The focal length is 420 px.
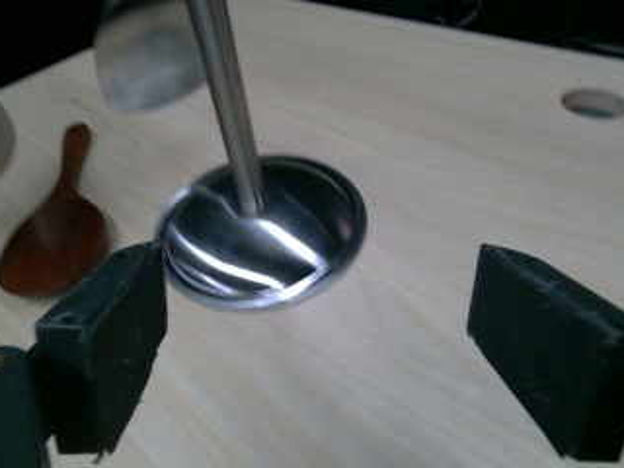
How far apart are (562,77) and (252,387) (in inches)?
14.85

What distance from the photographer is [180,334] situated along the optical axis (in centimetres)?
23.9

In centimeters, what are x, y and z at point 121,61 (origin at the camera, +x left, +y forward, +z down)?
(11.0, 23.5, -10.0)

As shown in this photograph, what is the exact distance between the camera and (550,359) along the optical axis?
7.6 cm

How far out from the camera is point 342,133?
35.9cm

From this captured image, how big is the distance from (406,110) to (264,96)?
136mm

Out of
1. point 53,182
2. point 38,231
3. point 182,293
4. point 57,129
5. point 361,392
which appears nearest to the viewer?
point 361,392

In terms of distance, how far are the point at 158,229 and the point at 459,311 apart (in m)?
0.202

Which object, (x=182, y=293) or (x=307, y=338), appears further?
(x=182, y=293)

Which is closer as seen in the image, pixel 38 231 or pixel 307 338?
pixel 307 338

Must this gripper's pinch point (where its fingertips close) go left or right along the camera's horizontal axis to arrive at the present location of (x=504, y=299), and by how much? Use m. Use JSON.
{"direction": "right", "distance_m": 0.039}

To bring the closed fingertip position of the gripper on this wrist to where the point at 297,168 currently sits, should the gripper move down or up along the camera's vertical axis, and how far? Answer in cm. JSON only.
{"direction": "up", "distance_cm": 5.8}

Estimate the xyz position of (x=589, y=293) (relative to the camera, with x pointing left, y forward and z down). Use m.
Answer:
(-0.047, 0.075, 0.010)

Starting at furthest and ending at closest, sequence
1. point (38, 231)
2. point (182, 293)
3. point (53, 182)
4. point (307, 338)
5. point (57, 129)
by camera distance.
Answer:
point (57, 129), point (53, 182), point (38, 231), point (182, 293), point (307, 338)

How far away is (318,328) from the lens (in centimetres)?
23.6

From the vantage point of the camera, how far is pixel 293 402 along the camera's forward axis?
209mm

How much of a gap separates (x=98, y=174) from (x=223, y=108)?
187 millimetres

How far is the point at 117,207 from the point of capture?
1.038ft

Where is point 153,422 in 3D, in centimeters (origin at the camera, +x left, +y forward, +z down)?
(8.0, 20.5, 9.5)

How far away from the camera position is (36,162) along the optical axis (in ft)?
1.203

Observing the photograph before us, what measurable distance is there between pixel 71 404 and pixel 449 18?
1677mm

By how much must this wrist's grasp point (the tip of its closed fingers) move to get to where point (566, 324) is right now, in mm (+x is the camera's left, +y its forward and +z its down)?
(-42, -40, 6)

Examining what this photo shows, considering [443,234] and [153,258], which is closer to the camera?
[153,258]

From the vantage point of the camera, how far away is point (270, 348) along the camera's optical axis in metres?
0.230

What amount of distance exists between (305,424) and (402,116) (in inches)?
10.53

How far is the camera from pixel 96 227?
282mm

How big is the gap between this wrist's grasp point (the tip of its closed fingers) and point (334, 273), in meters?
0.148
